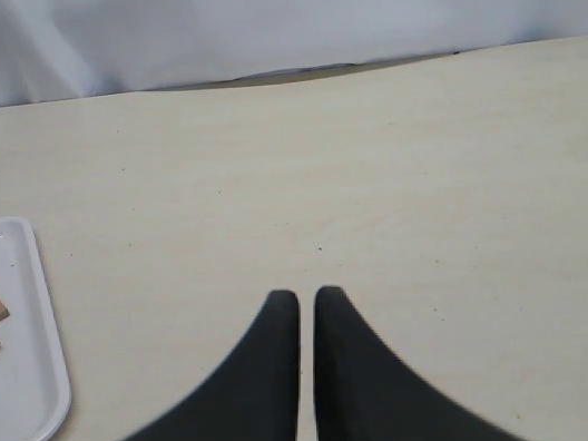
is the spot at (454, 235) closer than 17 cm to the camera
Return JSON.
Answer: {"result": false}
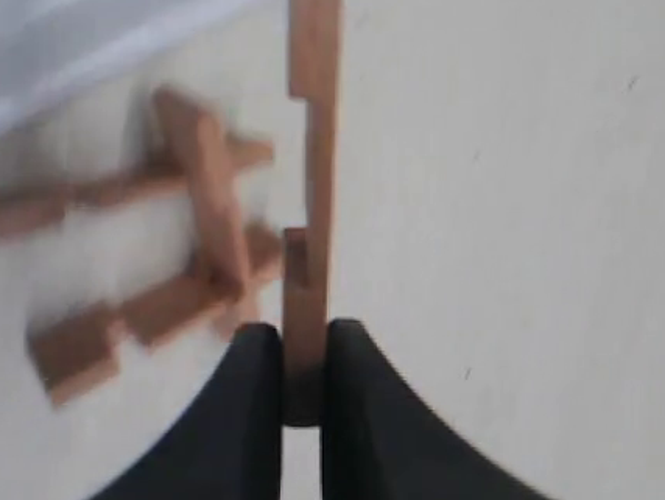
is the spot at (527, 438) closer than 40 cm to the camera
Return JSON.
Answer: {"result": true}
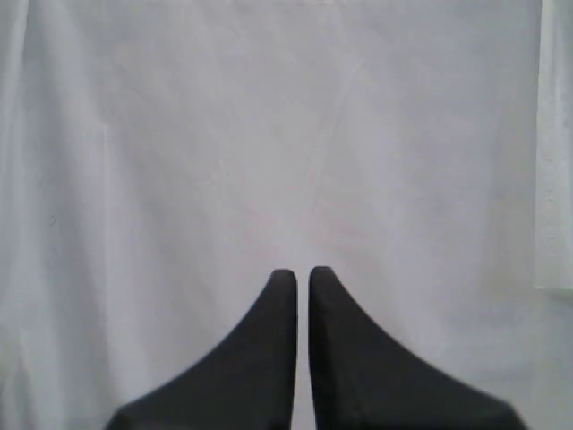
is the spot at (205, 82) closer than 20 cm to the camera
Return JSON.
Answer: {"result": false}
